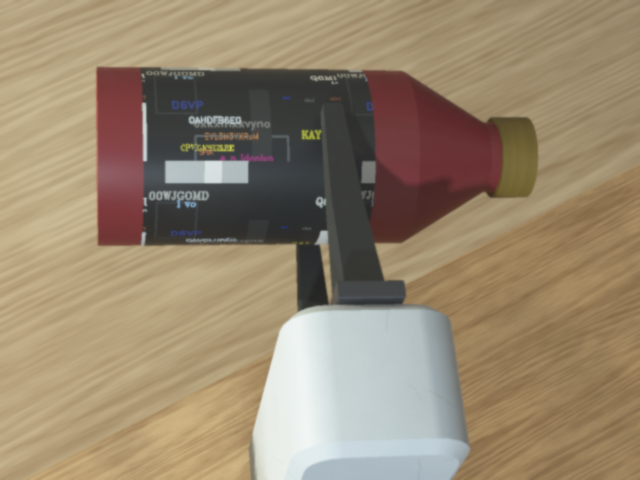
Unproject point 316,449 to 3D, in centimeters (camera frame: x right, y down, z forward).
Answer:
(-0.1, 5.8, 38.4)

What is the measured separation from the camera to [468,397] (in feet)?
2.696

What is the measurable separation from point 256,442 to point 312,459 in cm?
8.8

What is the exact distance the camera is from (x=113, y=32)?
191.7 cm

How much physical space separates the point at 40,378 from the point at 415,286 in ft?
2.984

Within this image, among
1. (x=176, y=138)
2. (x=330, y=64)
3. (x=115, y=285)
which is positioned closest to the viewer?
(x=176, y=138)

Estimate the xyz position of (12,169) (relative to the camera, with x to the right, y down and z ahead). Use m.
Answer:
(-0.402, -0.092, 1.808)

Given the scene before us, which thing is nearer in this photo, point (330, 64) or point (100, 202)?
point (100, 202)

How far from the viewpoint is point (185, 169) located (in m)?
0.463

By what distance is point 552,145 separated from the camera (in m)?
1.831

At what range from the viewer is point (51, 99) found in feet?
6.109

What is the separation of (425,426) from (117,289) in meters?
1.364

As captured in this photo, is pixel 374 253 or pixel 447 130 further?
pixel 447 130

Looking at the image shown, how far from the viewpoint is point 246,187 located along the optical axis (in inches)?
18.43

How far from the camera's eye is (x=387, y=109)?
0.478 meters

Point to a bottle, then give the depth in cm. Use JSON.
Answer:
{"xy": [270, 154], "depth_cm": 46.7}

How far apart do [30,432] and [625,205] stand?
951 mm

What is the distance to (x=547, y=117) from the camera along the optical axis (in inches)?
72.94
